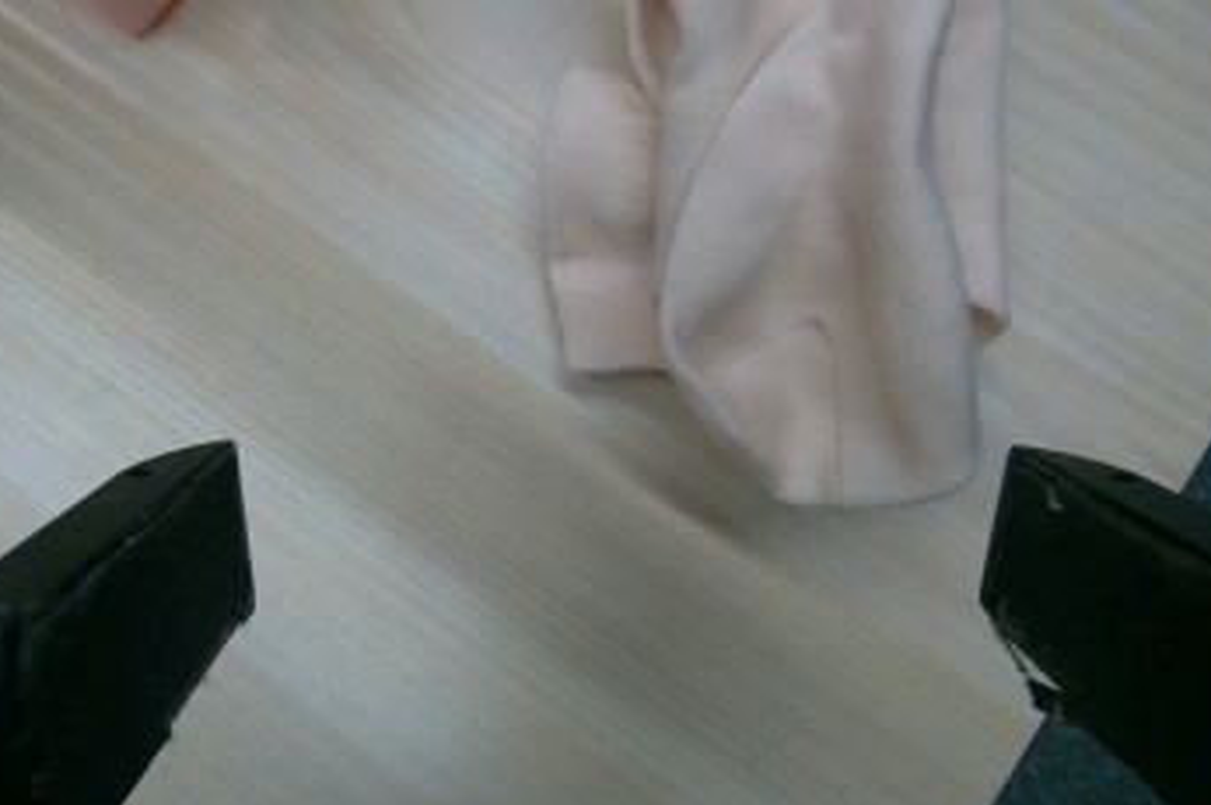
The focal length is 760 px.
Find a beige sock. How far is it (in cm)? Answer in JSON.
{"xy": [845, 323], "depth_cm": 15.2}
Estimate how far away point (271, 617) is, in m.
0.156
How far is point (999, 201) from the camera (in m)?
0.160
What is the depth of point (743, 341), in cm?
16.0
